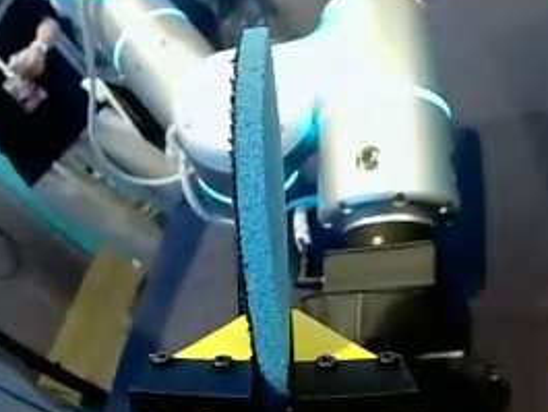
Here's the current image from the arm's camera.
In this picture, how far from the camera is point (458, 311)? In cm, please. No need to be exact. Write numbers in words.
Thirty-one centimetres

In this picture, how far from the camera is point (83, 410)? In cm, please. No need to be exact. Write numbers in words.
Eighty-three centimetres

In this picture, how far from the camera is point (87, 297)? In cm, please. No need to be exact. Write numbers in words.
Two hundred twenty-two centimetres

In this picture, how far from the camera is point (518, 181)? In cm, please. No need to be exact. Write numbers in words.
Thirty-four centimetres

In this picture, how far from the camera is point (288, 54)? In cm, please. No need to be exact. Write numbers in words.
Thirty-two centimetres

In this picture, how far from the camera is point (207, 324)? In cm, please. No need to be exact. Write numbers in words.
Forty-six centimetres

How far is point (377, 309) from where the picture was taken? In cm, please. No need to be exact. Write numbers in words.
Nineteen centimetres

